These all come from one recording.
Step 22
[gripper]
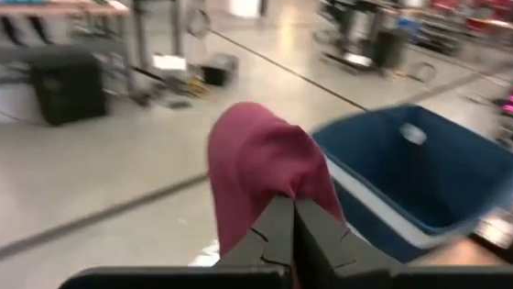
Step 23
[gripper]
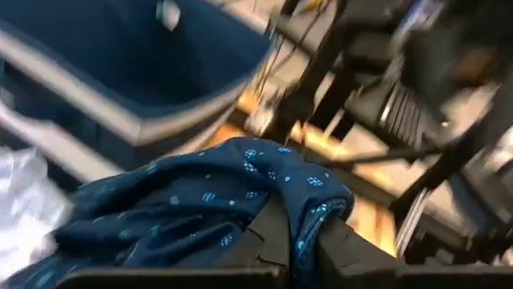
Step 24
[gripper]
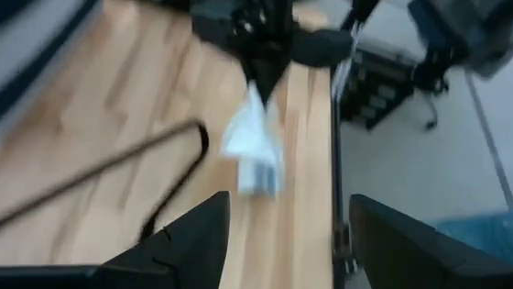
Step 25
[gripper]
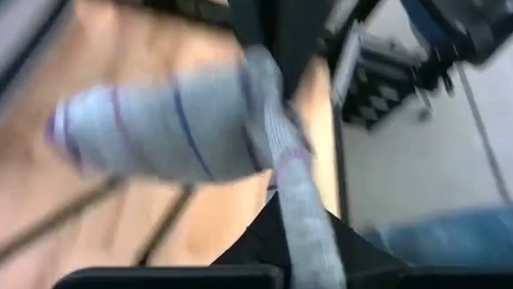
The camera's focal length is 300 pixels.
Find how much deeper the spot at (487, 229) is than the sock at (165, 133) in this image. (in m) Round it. 0.63m.
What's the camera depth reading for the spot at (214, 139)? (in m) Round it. 0.11m.
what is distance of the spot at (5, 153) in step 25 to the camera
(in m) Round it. 0.38m.
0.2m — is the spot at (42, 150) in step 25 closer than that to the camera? No.
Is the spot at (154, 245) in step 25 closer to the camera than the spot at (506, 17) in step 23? No.
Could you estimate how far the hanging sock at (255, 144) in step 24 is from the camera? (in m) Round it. 0.38m.
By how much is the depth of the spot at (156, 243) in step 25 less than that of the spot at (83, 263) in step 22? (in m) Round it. 1.02m.
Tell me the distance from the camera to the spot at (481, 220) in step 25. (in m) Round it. 0.78m.
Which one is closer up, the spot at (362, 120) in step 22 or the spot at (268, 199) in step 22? The spot at (268, 199) in step 22.
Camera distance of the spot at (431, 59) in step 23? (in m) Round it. 0.20m.
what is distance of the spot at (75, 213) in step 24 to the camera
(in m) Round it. 0.39m.
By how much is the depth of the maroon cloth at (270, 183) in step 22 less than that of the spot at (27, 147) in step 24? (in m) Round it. 0.31m.
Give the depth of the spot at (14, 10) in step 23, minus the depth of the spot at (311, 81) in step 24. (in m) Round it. -0.28m.
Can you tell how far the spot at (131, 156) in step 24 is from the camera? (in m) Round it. 0.46m.
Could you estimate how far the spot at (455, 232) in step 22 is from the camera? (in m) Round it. 0.40m.
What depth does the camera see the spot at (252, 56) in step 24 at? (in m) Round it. 0.32m.
